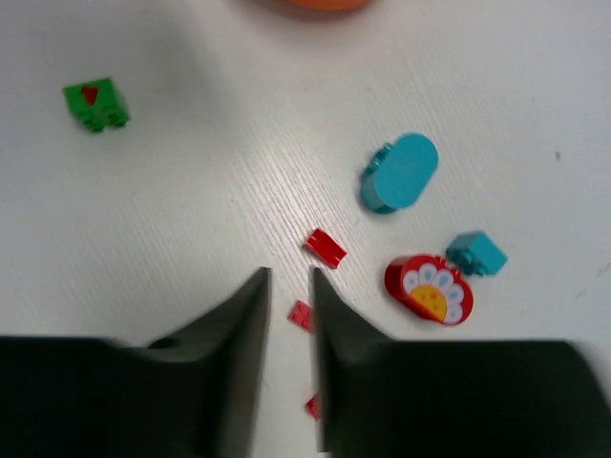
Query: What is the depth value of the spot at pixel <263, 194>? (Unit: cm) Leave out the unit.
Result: 29.2
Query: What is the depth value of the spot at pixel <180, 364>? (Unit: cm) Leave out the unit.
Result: 6.4
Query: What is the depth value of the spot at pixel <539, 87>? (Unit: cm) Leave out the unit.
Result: 34.6
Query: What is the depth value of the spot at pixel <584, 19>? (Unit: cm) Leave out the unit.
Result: 36.1
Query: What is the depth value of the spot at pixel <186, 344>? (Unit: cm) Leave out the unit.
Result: 7.8
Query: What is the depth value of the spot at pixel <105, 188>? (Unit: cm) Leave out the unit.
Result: 27.3
